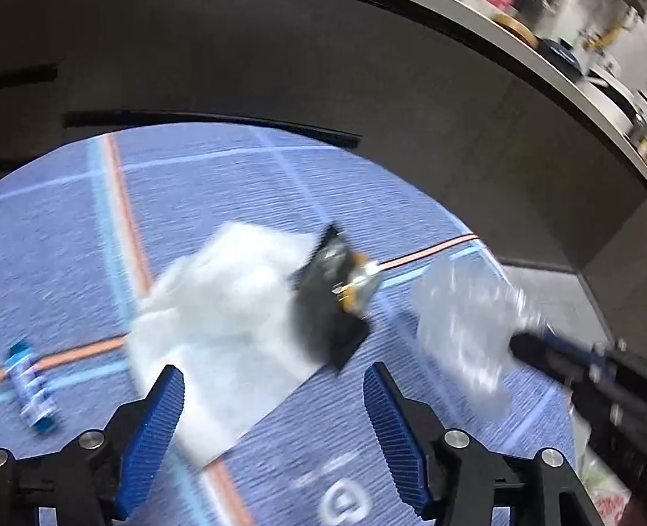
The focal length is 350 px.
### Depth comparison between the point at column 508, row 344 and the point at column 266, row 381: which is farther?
the point at column 266, row 381

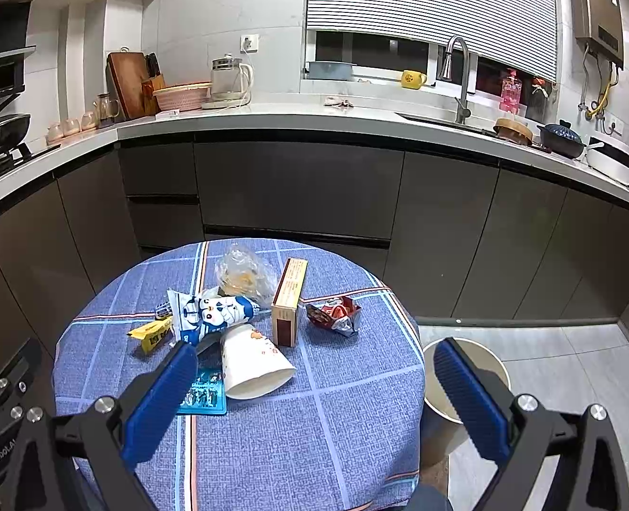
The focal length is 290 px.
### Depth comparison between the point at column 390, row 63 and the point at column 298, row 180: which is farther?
the point at column 390, row 63

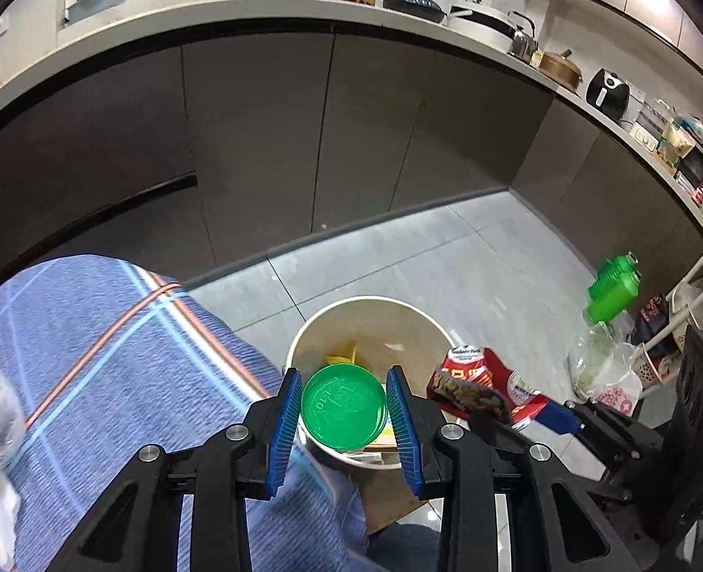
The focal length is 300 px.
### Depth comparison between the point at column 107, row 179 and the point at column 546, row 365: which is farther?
the point at column 546, row 365

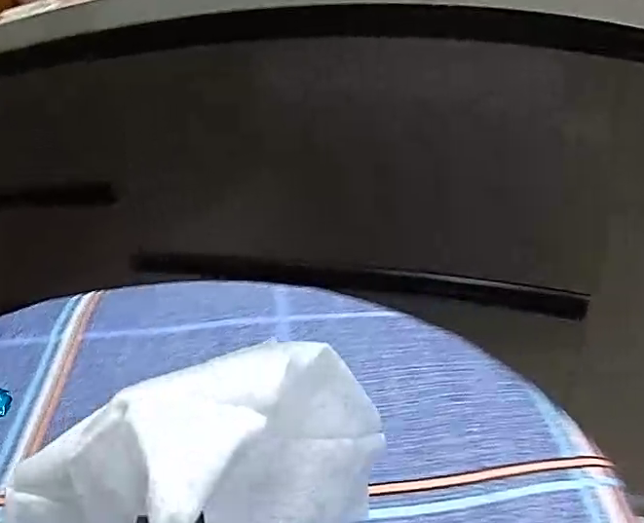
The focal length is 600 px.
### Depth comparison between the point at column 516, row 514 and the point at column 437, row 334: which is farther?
the point at column 437, row 334

